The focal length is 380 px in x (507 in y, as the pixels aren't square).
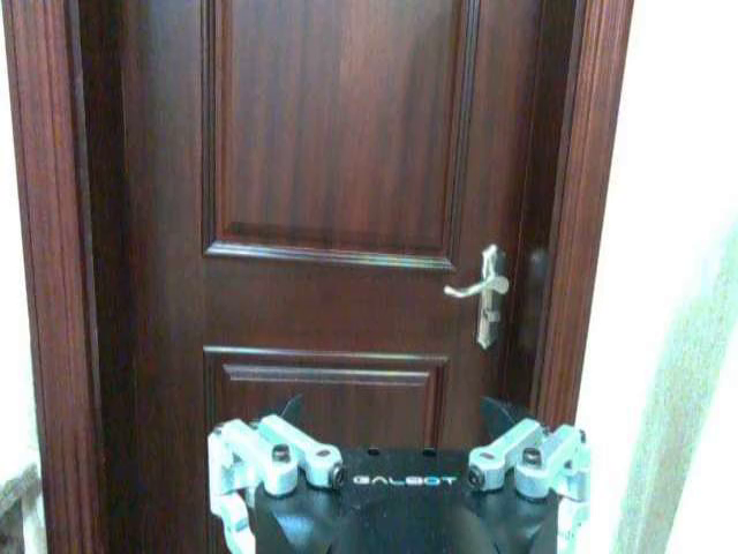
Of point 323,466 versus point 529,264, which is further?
point 529,264

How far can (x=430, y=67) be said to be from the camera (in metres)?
0.619

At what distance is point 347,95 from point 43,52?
39.7 cm

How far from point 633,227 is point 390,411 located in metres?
0.469

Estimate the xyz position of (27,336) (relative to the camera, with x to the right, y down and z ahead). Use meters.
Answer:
(-0.474, 0.058, 0.511)

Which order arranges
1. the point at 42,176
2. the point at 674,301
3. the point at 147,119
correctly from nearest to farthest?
the point at 42,176 < the point at 147,119 < the point at 674,301

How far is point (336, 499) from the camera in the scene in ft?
0.397

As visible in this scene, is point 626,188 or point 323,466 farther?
point 626,188

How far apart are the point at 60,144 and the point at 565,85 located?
703 millimetres

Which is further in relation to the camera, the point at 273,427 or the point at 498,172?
the point at 498,172

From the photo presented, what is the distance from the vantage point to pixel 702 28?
566 mm

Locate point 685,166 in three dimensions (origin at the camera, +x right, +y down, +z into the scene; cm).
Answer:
(50.2, -13.7, 59.4)

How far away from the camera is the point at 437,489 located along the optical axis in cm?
12.1

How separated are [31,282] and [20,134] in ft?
0.467

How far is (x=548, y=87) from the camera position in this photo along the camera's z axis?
0.600 meters

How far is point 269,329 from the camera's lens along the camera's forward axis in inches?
25.49

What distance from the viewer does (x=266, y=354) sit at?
65.3cm

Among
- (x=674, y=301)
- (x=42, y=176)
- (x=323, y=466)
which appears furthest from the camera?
(x=674, y=301)

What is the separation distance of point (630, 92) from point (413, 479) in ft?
2.103

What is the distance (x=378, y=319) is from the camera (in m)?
0.665

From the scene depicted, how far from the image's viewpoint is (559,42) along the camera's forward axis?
577 millimetres

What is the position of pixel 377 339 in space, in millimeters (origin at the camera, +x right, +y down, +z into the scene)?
(9, 79, 670)

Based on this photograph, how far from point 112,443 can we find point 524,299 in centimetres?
68.7
